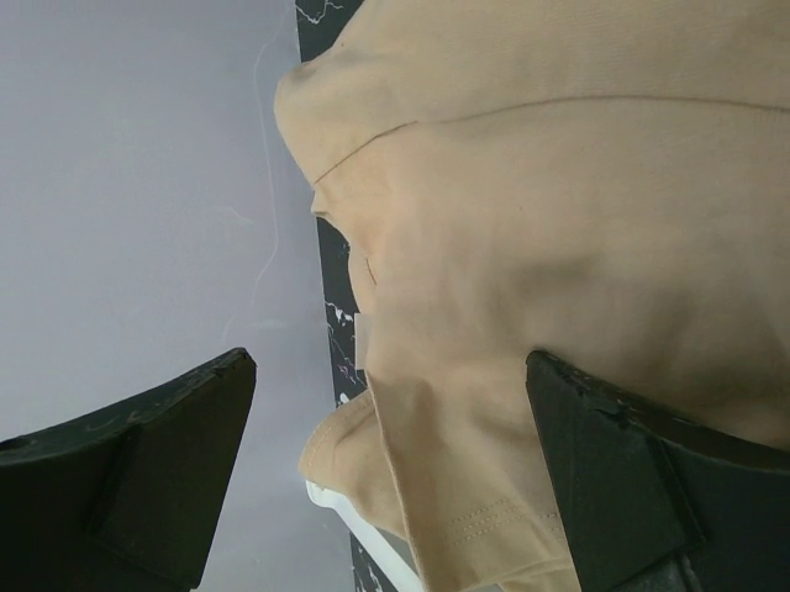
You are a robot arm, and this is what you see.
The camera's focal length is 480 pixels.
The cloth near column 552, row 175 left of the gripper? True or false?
false
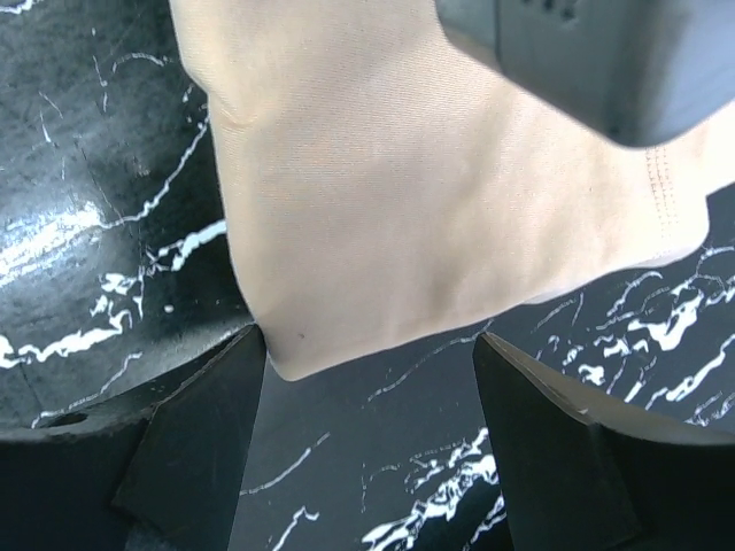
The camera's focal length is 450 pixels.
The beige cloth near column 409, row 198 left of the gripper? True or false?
false
